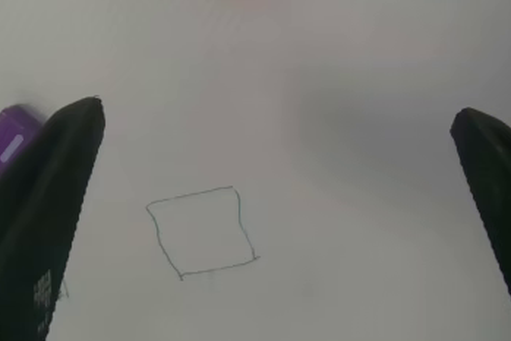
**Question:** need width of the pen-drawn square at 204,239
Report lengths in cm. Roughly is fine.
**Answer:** 5 centimeters

